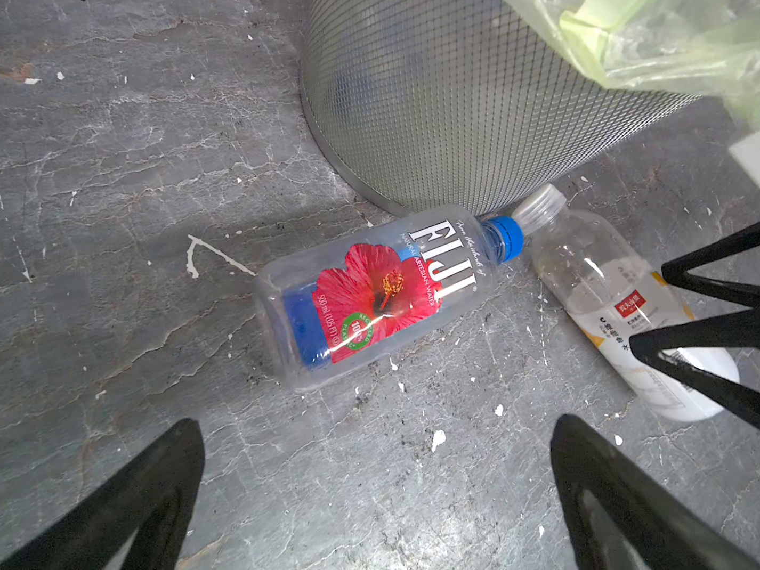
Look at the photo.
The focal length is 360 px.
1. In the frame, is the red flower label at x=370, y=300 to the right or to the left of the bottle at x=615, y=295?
left
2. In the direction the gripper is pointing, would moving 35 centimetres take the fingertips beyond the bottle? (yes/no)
yes
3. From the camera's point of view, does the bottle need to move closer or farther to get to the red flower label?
closer
